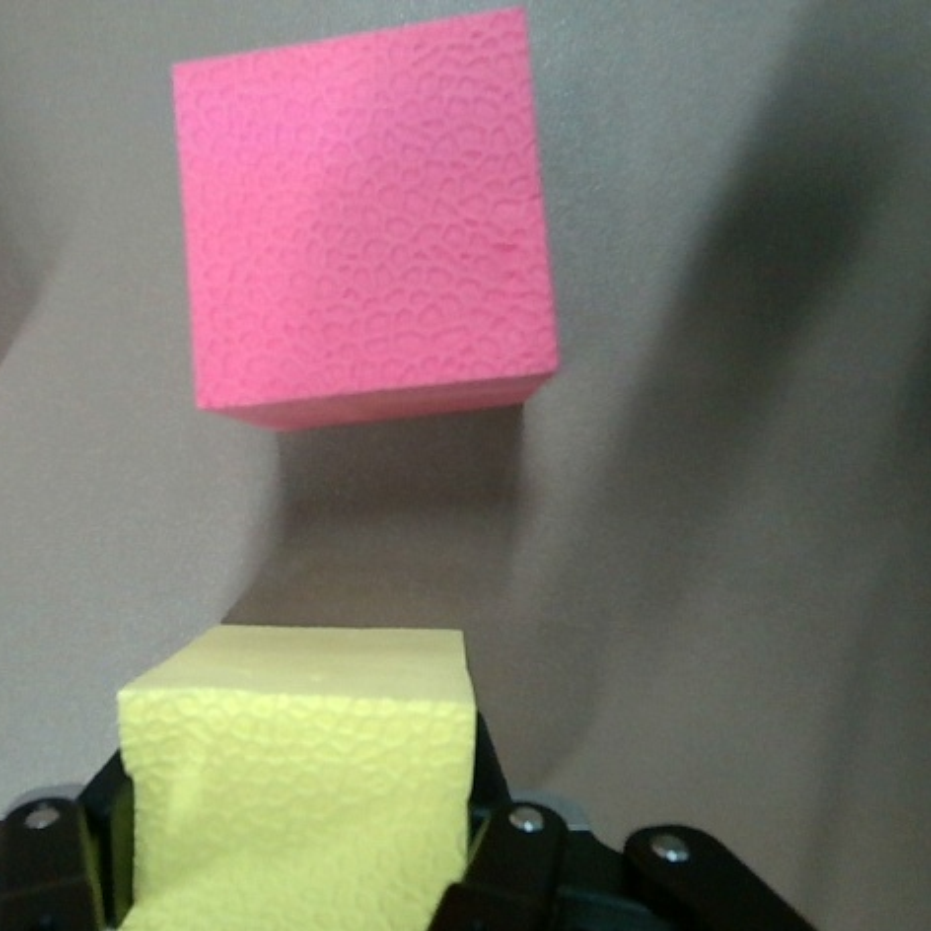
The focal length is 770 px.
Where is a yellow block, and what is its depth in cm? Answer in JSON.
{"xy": [300, 758], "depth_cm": 12.0}
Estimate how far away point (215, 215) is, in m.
0.128
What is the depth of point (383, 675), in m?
0.136
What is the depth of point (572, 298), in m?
0.178
